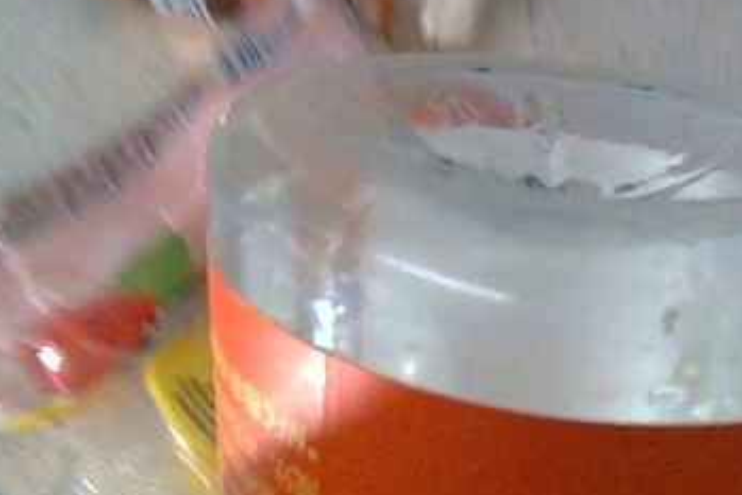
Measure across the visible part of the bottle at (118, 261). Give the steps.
True size ≈ 5.3 cm
Endpoints: (54, 175), (161, 320)
Size in pixels = √((161 − 54)² + (320 − 175)²) = 180 px
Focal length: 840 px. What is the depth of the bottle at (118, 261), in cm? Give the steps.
Distance from the camera = focal length × true size / size in pixels = 840 × 5.3 / 180 = 24.7 cm
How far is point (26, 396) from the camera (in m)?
0.25
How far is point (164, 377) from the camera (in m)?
0.23
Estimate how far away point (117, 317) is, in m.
0.24
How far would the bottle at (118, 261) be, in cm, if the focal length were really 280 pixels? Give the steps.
Distance from the camera = focal length × true size / size in pixels = 280 × 5.3 / 180 = 8.2 cm
